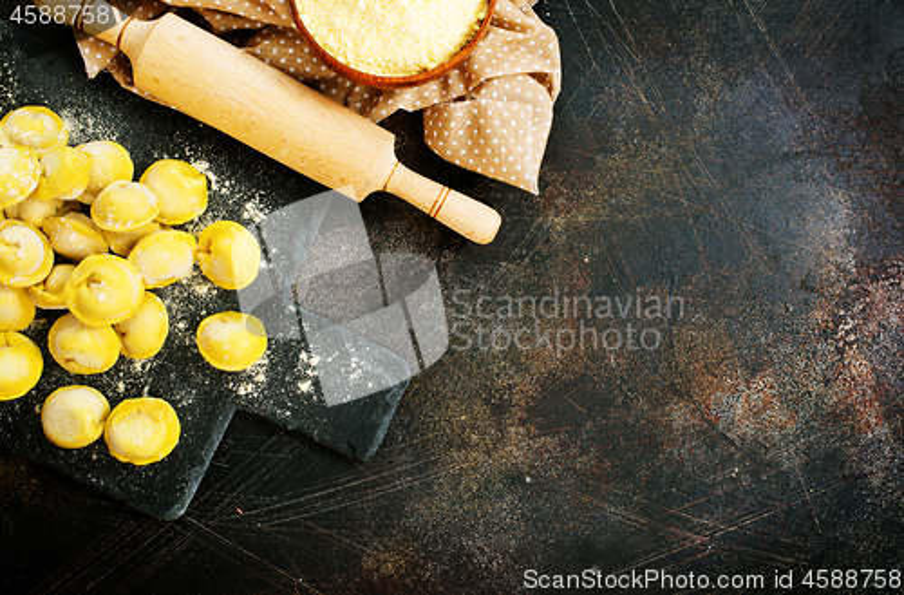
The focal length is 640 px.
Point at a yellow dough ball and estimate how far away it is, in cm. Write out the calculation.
Location: (103, 290)
Endpoints: (64, 297), (143, 283)
Size in the image = sqrt((143 - 64)^2 + (297 - 283)^2) = 80 px
Actual size: about 4.4 cm
Depth = focal length * actual size / size in the image = 640 * 4.4 / 80 = 35.2 cm
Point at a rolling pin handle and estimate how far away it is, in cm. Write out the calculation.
Location: (445, 205)
Endpoints: (389, 174), (496, 232)
Size in the image = sqrt((496 - 389)^2 + (232 - 174)^2) = 122 px
Actual size: about 7.3 cm
Depth = focal length * actual size / size in the image = 640 * 7.3 / 122 = 38.3 cm
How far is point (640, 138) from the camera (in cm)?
43.8
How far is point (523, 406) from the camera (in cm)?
43.2
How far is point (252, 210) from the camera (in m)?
0.396
